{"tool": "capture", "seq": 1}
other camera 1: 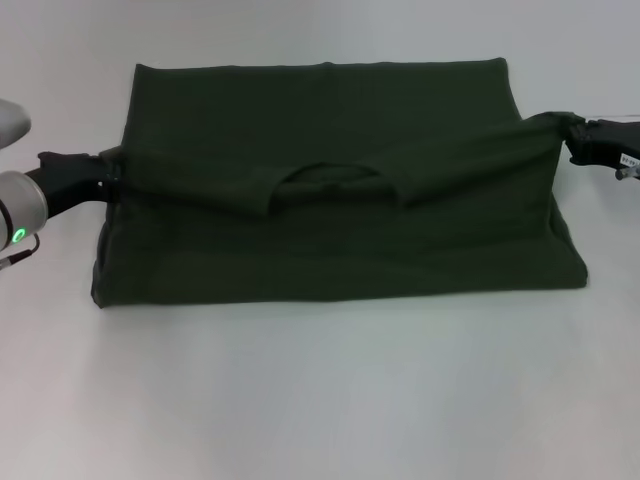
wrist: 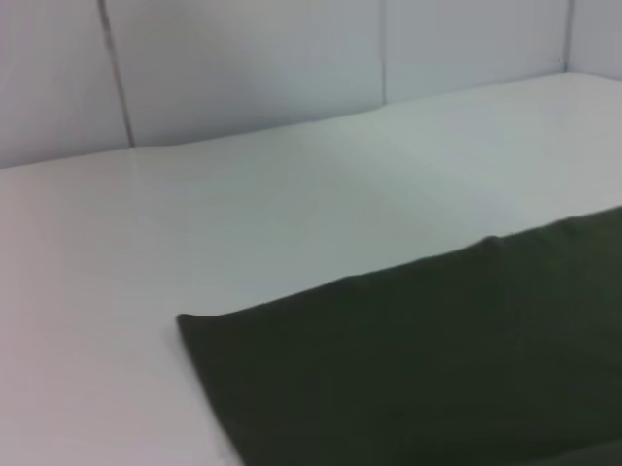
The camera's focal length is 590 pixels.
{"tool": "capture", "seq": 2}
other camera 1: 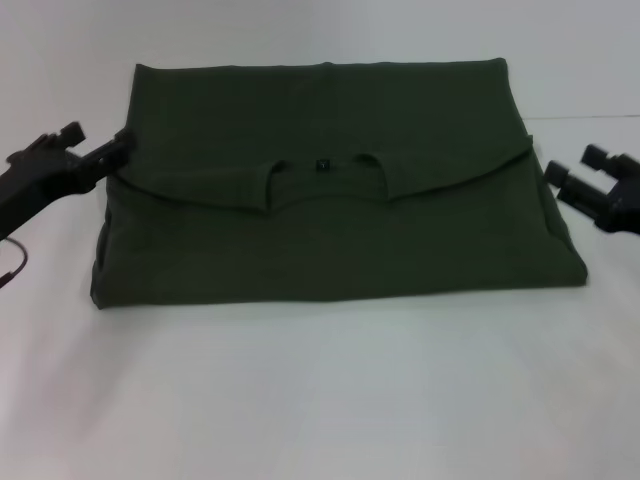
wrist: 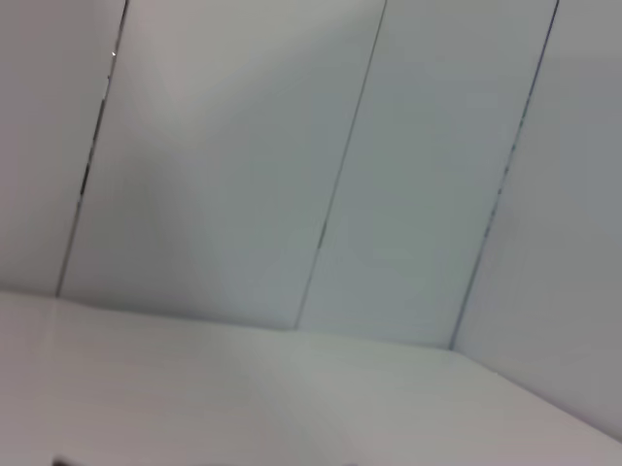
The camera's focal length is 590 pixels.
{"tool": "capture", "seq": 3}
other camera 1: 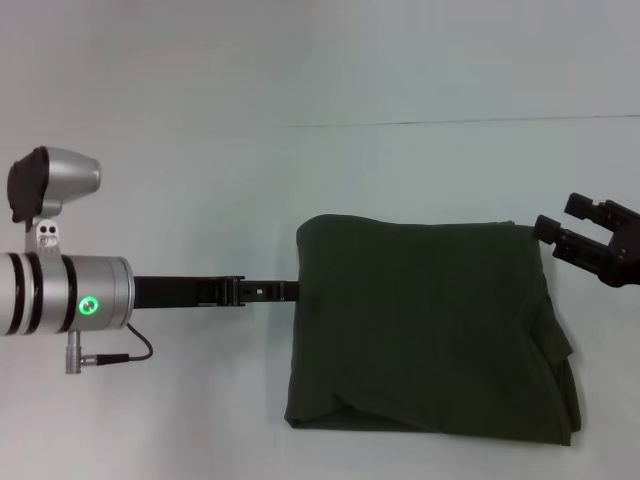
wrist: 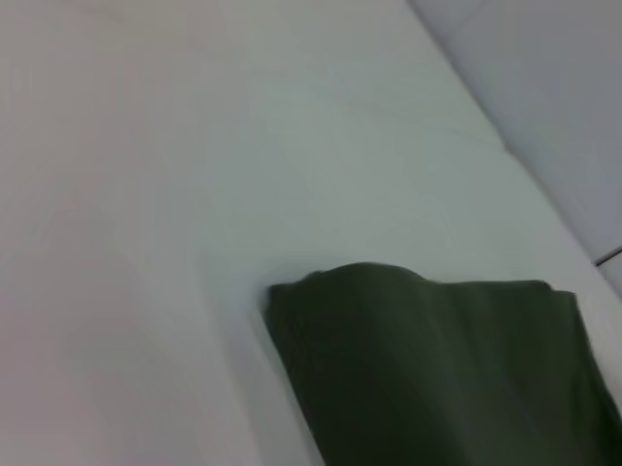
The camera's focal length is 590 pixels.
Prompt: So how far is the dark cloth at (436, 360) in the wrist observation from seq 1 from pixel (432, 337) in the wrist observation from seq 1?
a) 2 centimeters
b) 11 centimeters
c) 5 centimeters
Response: a

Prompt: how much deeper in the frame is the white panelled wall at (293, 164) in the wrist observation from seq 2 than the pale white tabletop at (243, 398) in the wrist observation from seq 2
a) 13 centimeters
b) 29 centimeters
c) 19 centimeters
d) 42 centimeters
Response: b

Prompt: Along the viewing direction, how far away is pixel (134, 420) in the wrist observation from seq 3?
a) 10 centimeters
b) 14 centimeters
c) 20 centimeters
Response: c

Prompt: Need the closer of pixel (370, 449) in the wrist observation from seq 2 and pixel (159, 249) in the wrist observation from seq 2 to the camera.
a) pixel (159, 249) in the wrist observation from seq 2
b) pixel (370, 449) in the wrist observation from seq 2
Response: b

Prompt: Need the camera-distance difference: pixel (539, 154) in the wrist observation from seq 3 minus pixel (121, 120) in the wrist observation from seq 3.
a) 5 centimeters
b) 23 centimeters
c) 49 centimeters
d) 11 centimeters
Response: c

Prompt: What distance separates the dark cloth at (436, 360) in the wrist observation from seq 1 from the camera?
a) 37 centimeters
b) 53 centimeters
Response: a

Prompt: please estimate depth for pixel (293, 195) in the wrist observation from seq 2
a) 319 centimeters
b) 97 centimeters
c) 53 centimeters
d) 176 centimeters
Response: b

